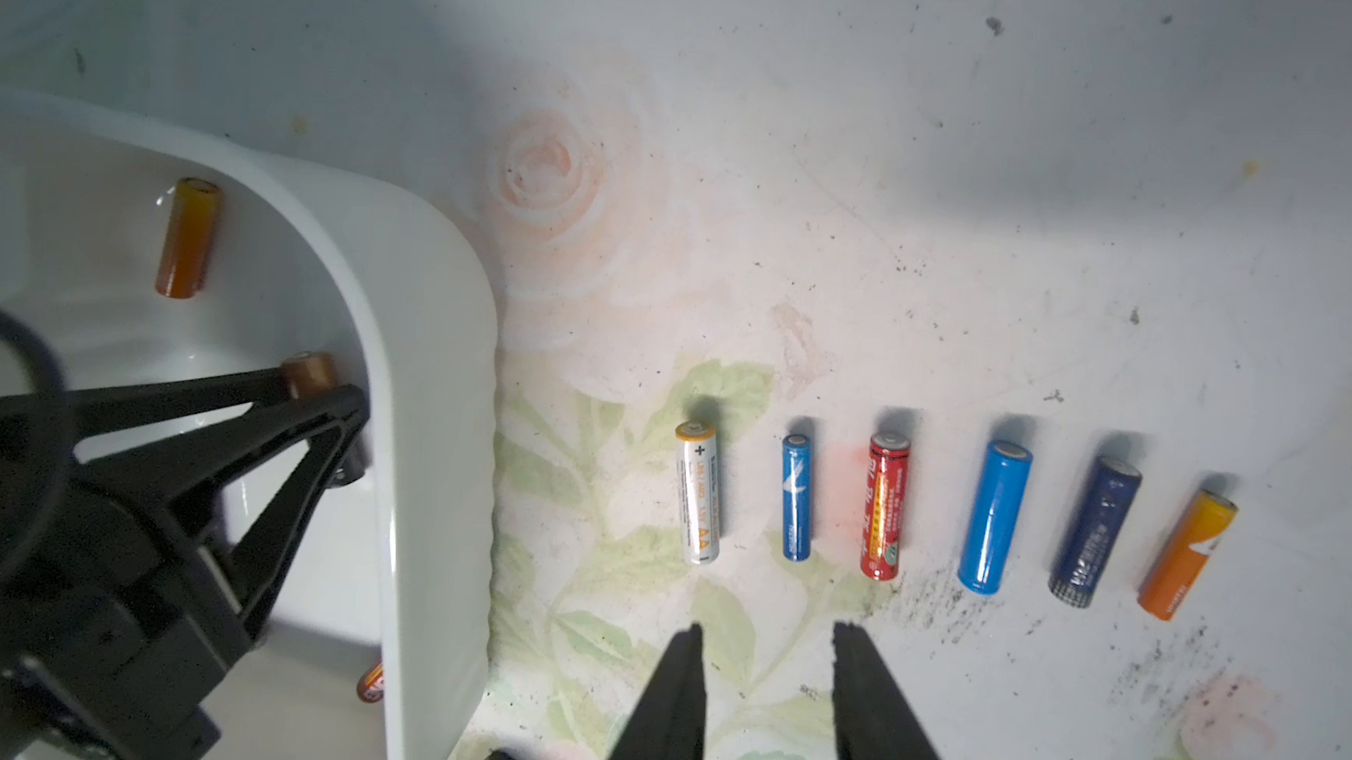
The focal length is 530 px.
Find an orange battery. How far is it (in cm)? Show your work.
Position in the image: (1208, 517)
Edge pixels: (1150, 612), (1220, 496)
Span in the image = √((1220 - 1150)² + (612 - 496)²) = 135 px
Actual span ≈ 4.5 cm
Distance = focal length · actual span / span in the image = 530 · 4.5 / 135 = 17.7 cm
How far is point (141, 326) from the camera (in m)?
0.209
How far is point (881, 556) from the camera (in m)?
0.183
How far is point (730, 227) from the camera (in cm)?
17.2
